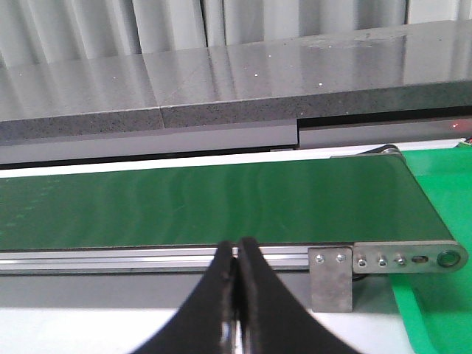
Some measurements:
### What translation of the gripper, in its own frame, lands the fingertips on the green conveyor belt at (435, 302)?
right 16.6cm, down 14.3cm, forward 15.3cm

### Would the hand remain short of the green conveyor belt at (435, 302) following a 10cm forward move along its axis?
yes

